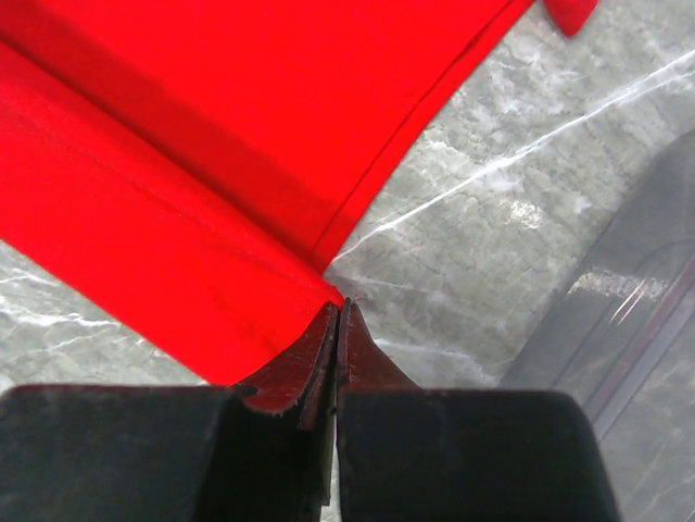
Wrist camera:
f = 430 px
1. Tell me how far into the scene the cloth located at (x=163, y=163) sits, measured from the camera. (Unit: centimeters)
16.7 centimetres
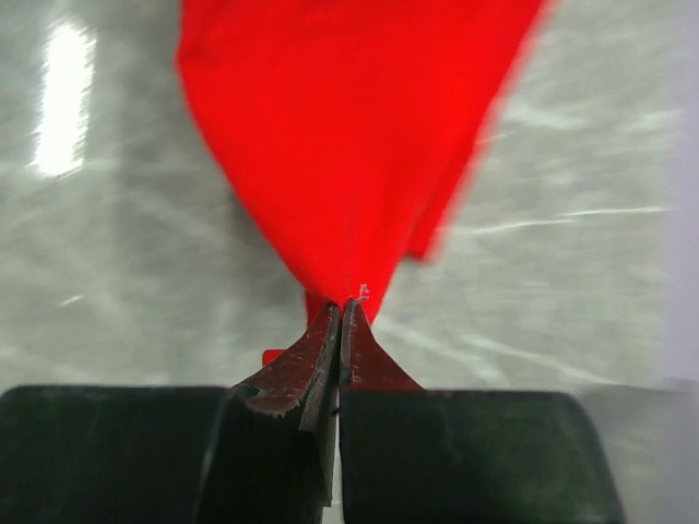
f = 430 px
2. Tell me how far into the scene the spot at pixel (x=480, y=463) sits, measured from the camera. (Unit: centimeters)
3.0 centimetres
